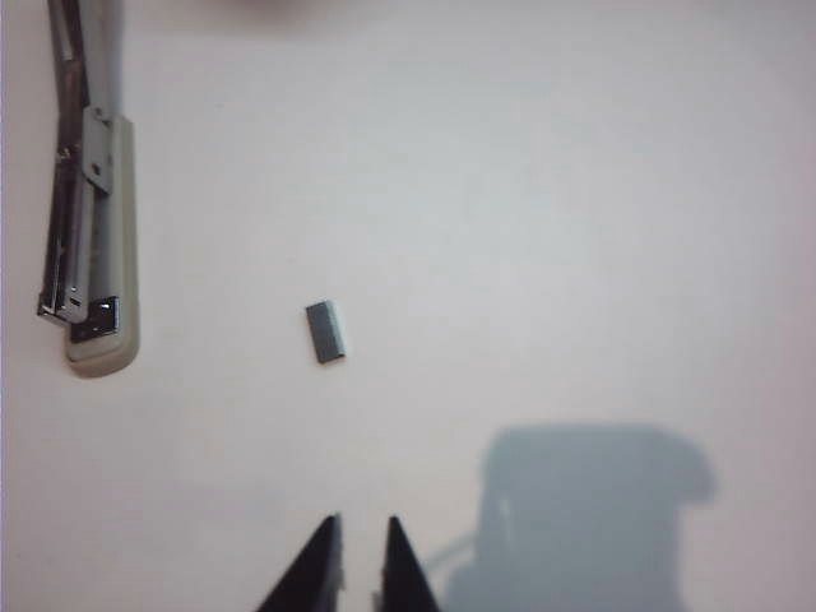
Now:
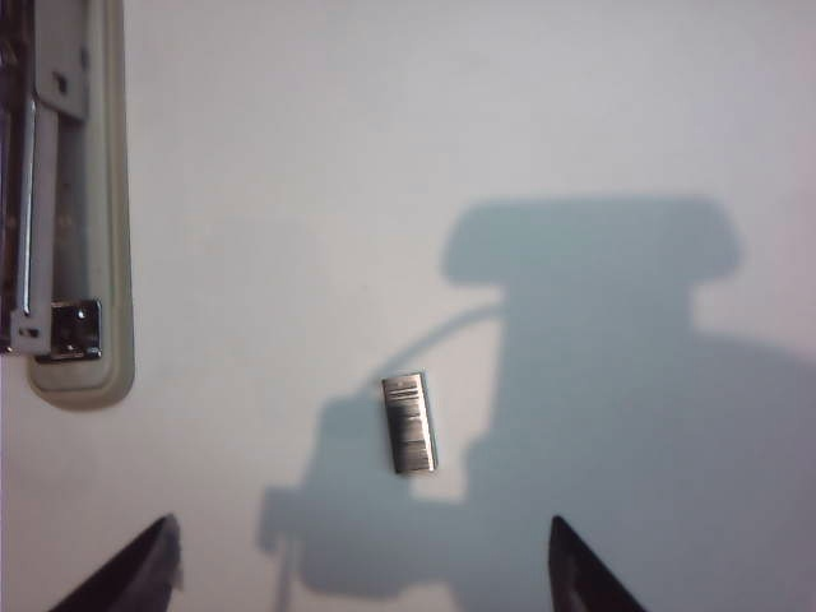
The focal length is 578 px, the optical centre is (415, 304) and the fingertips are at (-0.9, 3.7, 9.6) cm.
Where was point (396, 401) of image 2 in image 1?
[315, 318]
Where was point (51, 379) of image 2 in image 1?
[80, 351]
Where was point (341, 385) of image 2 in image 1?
[278, 316]
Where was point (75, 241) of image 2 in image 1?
[102, 264]
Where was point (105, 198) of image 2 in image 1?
[122, 236]
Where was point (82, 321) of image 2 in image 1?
[104, 312]
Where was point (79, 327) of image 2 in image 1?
[102, 316]
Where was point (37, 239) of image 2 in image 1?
[80, 252]
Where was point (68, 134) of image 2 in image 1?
[99, 202]
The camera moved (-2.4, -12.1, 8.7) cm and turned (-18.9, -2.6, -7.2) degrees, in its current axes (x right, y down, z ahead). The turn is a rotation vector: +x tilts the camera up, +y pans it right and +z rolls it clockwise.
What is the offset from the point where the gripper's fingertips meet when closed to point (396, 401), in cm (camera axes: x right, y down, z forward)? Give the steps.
Match in image 1: (315, 318)
Lens distortion: small
Without the rotation = (315, 318) rotated by (18.9, 2.6, 7.2) degrees = (349, 111)
Parallax in y = 111 − 401 = -290 px
Pixels from centre = 111 − 304 = -193 px
Depth = (focal length × move down − pixels from centre × move ahead) ÷ parallax = (578 × (-12.1) − (-193) × 8.7) ÷ (-290) = (-6993.8 − (-1679.1)) ÷ (-290) = -5314.7 ÷ (-290) = 18.3 cm
Right of the camera = (x − centre x) × depth ÷ focal length = (396 − 415) × 18.3 ÷ 578 = -0.6 cm
Down from the camera = (y − centre y) × depth ÷ focal length = (401 − 304) × 18.3 ÷ 578 = 3.1 cm
From the fingertips = (right, down, depth) − fingertips = (-0.6, 3.1, 18.3) − (-0.9, 3.7, 9.6) = (0.3, -0.6, 8.7) cm
Between the fingers? no
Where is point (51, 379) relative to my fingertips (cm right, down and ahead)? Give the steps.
Match in image 1: (80, 351)
Lens distortion: small
Without the rotation = (80, 351) rotated by (18.9, 2.6, 7.2) degrees = (111, 117)
Parallax in y = 117 − 379 = -262 px
Pixels from centre = 117 − 304 = -187 px
Depth = (focal length × move down − pixels from centre × move ahead) ÷ parallax = (578 × (-12.1) − (-187) × 8.7) ÷ (-262) = (-6993.8 − (-1626.9)) ÷ (-262) = -5366.9 ÷ (-262) = 20.5 cm
Right of the camera = (x − centre x) × depth ÷ focal length = (51 − 415) × 20.5 ÷ 578 = -12.9 cm
Down from the camera = (y − centre y) × depth ÷ focal length = (379 − 304) × 20.5 ÷ 578 = 2.7 cm
From the fingertips = (right, down, depth) − fingertips = (-12.9, 2.7, 20.5) − (-0.9, 3.7, 9.6) = (-12.0, -1.0, 10.9) cm
Between the fingers? no
